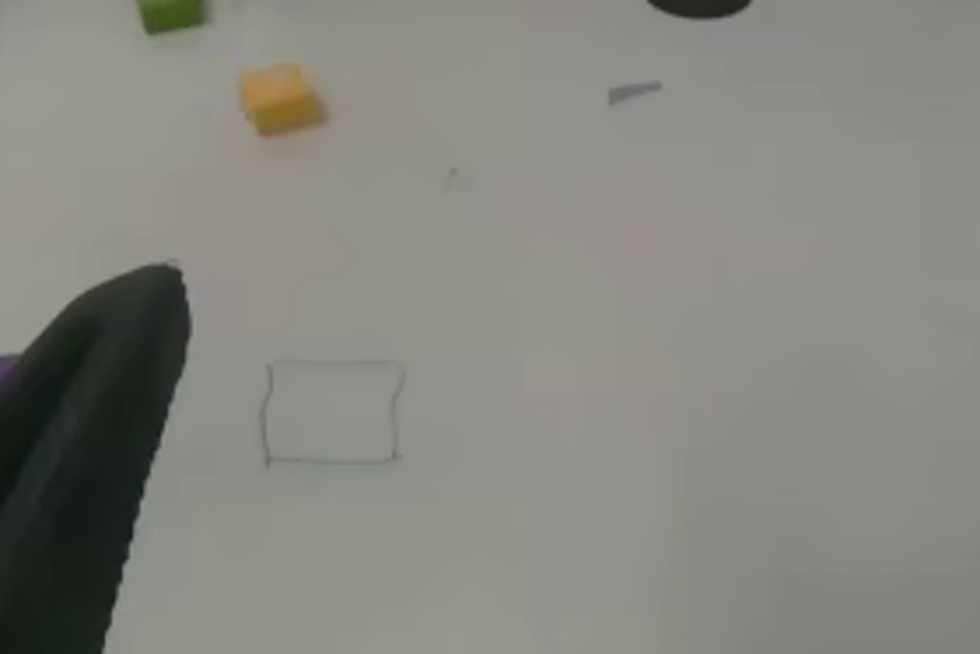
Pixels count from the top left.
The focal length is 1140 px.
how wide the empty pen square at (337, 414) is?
5 centimetres
